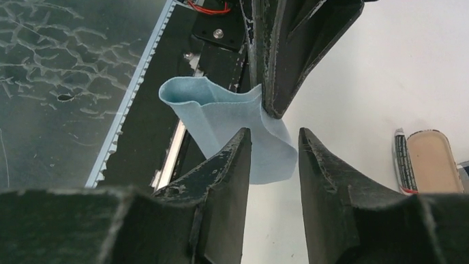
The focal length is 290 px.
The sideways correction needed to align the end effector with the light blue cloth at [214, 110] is 0.027 m to the left.
